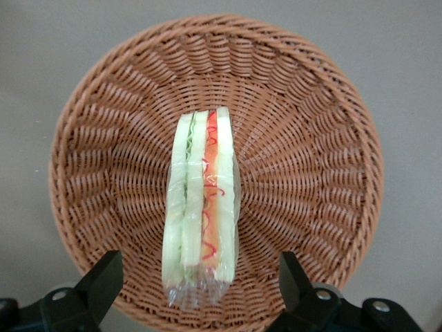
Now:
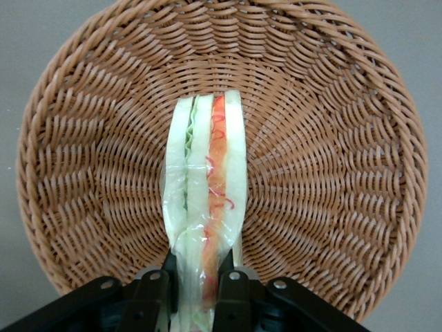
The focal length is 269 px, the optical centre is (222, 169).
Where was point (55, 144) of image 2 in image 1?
[80, 149]
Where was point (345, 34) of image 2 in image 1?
[314, 60]
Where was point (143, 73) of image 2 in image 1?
[152, 90]
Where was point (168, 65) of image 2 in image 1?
[172, 83]
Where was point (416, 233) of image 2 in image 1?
[376, 217]
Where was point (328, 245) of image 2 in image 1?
[309, 233]
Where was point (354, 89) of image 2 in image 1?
[324, 102]
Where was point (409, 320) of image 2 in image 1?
hidden
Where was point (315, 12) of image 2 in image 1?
[289, 43]
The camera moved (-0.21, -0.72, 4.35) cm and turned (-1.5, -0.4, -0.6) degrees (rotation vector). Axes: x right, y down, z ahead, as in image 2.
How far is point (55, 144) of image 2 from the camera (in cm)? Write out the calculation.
Same point in image 1: (80, 149)
Lens distortion: small
Corrected for the turn = (80, 149) rotated by (1.5, 0.4, 0.6) degrees = (82, 141)
Shift in x = 82 - 55 = 27 px
Pixels from centre = 82 - 222 = -140 px
Depth = (focal length * move right - pixels from centre * move ahead) / shift = (269 * (-0.21) - (-140) * 4.35) / 27 = (-56.49 - (-609)) / 27 = 552.51 / 27 = 20.5 cm
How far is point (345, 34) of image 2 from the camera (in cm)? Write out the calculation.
Same point in image 1: (314, 60)
Lens distortion: small
Corrected for the turn = (314, 60) rotated by (1.5, 0.4, 0.6) degrees = (318, 52)
Shift in x = 318 - 345 = -27 px
Pixels from centre = 318 - 222 = 96 px
Depth = (focal length * move right - pixels from centre * move ahead) / shift = (269 * (-0.21) - 96 * 4.35) / (-27) = (-56.49 - 417.6) / (-27) = -474.09 / (-27) = 17.6 cm
